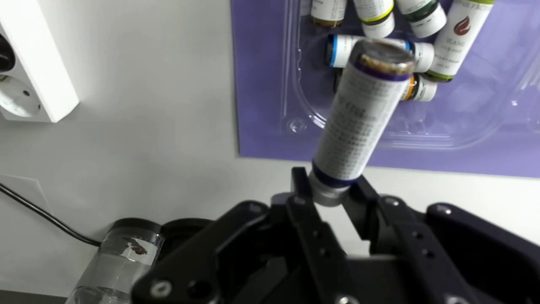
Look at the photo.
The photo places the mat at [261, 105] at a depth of 29 cm.
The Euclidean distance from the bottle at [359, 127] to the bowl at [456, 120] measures 21 cm.
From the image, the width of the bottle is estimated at 2 cm.
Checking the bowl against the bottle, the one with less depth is the bottle.
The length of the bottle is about 8 cm.
